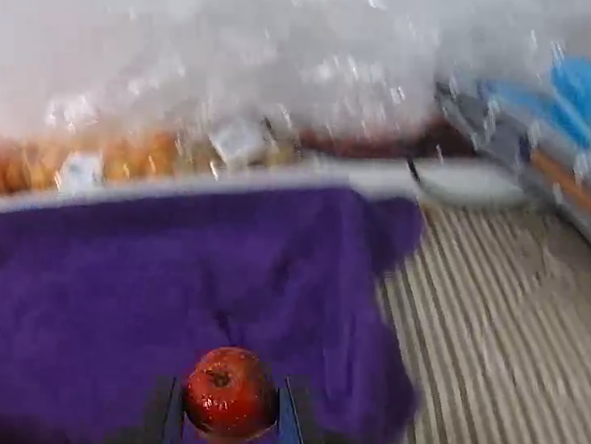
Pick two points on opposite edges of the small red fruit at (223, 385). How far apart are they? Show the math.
Actual size ≈ 2.4 cm
Opposite edges: (208, 354), (250, 439)
Apparent size = √((250 − 208)² + (439 − 354)²) = 95 px
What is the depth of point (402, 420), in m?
0.221
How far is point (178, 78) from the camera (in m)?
0.468
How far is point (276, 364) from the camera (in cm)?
26.0
